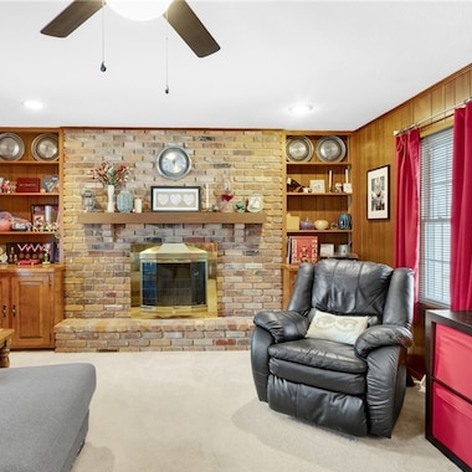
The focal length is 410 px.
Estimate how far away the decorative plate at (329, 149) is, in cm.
485.2
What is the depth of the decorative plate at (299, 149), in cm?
484.8
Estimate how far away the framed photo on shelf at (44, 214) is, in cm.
476.2
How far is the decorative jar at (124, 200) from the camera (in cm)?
455.9
